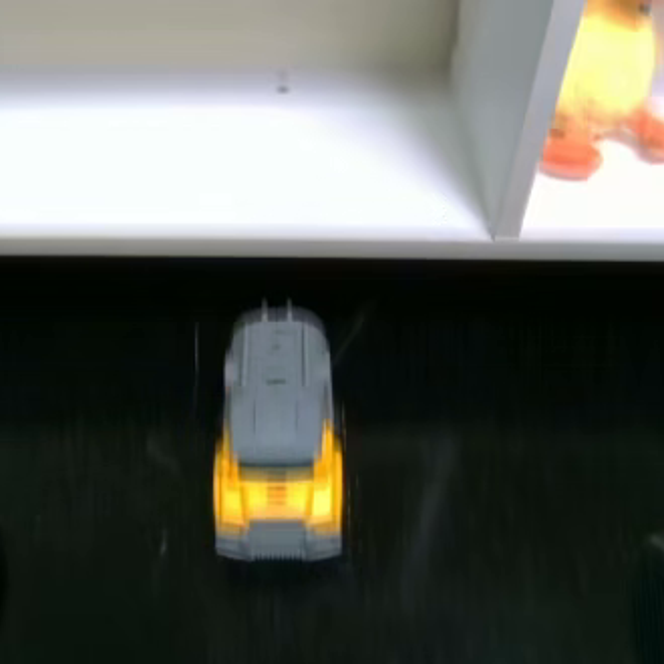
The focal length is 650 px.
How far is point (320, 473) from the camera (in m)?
0.278
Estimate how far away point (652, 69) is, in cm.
35.7
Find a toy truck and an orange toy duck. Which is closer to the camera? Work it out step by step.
Toy truck: pixel (278, 469), depth ≈ 27.5 cm
Orange toy duck: pixel (612, 63), depth ≈ 34.5 cm
Comparison: 27.5 < 34.5
Closer to the camera: toy truck
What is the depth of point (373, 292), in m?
0.432
